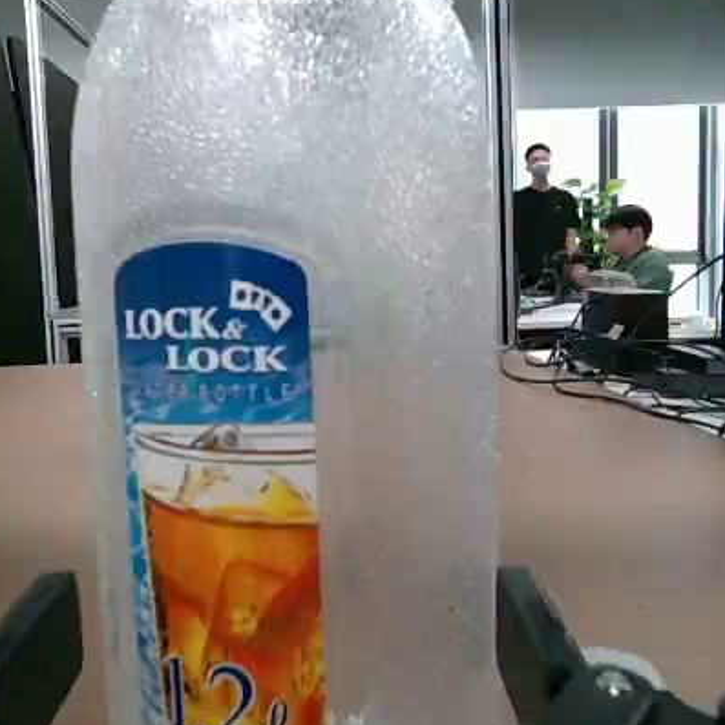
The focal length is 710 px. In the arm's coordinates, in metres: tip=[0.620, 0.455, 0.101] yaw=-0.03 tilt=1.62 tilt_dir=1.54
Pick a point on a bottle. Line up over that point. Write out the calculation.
Bottle: pixel (283, 189)
Where the gripper would land: below the image
Gap right in the image ≈ 0.002 m
Gap up in the image ≈ -0.035 m (measured parallel to the ground, though from here the point appears above the landing spot)
Image right, in the arm's axes = (cos(yaw), sin(yaw)) = (cos(-0.03), sin(-0.03)) = (1.000, -0.030)
Image up, in the arm's axes = (-sin(yaw), cos(yaw)) = (0.030, 1.000)
Move = gap right · image right + gap up · image up = 0.002 · (1.000, -0.030) + (-0.035) · (0.030, 1.000) = (0.001, -0.035) m
Target = tip + move = (0.620, 0.455) + (0.001, -0.035) = (0.621, 0.420) m
Length of the move = √(0.001² + (-0.035)²) = 0.035 m
Lined up already (within 0.02 m)? 0.035 ≥ 0.02, so no
